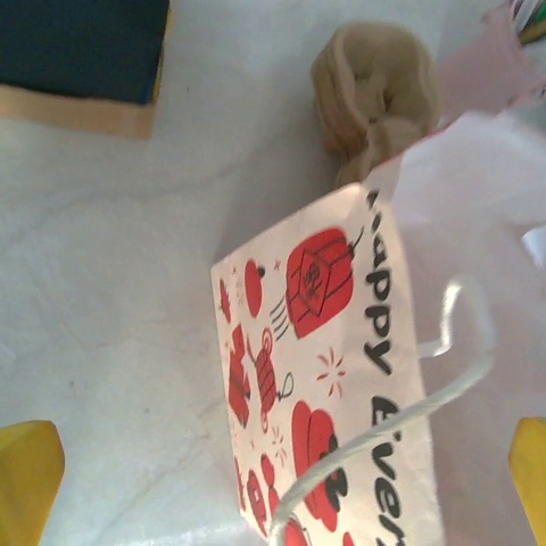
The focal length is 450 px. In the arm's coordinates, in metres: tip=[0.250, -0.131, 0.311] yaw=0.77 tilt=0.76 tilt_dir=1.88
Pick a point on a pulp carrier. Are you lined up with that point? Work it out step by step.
Pulp carrier: pixel (373, 91)
Where the gripper would land if lowered vertically: (140, 390)
Gap right in the image: about 0.194 m
Gap up in the image: about 0.279 m
Image right, in the arm's axes = (cos(yaw), sin(yaw)) = (cos(0.77), sin(0.77)) = (0.718, 0.696)
Image up, in the arm's axes = (-sin(yaw), cos(yaw)) = (-0.696, 0.718)
Move = gap right * image right + gap up * image up = 0.194 * (0.718, 0.696) + 0.279 * (-0.696, 0.718) = (-0.055, 0.335) m
Target = tip + move = (0.250, -0.131) + (-0.055, 0.335) = (0.195, 0.204) m
Length of the move = sqrt((-0.055)^2 + 0.335^2) = 0.339 m
Lined up (within 0.02 m)? 0.339 >= 0.02, so no
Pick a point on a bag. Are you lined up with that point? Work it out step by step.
Bag: pixel (316, 364)
Where the gripper would land if lowered vertically: (140, 390)
Gap right in the image: about 0.058 m
Gap up in the image: about 0.017 m
Image right, in the arm's axes = (cos(yaw), sin(yaw)) = (cos(0.77), sin(0.77)) = (0.718, 0.696)
Image up, in the arm's axes = (-sin(yaw), cos(yaw)) = (-0.696, 0.718)
Move = gap right * image right + gap up * image up = 0.058 * (0.718, 0.696) + 0.017 * (-0.696, 0.718) = (0.030, 0.053) m
Target = tip + move = (0.250, -0.131) + (0.030, 0.053) = (0.280, -0.078) m
Length of the move = sqrt(0.030^2 + 0.053^2) = 0.061 m
Lined up (within 0.02 m)? 0.061 >= 0.02, so no
